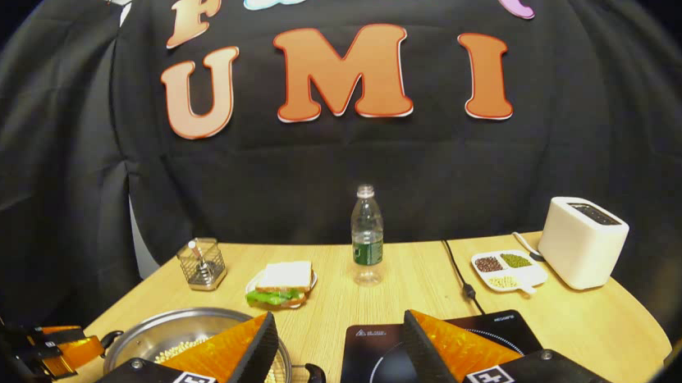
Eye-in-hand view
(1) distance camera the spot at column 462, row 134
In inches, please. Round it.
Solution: 27
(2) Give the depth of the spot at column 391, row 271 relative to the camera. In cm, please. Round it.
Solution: 59
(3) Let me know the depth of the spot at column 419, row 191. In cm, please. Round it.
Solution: 75
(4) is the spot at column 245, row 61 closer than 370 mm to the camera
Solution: No.
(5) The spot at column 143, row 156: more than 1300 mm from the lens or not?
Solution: No.
